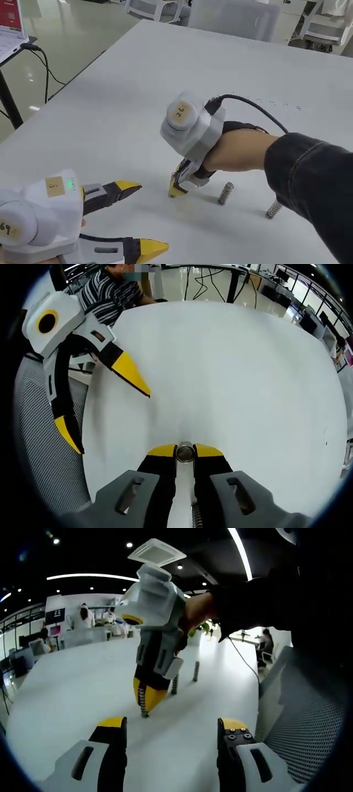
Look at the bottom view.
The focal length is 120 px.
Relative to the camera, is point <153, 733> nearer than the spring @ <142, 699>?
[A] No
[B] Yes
B
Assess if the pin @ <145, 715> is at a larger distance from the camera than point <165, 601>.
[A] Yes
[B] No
A
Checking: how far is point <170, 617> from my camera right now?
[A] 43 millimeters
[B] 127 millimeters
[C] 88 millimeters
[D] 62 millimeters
B
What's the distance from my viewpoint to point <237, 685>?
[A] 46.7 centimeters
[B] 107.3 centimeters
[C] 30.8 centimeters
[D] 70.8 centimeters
C
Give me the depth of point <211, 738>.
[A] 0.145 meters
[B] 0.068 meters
A
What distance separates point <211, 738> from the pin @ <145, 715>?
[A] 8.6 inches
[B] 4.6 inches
B
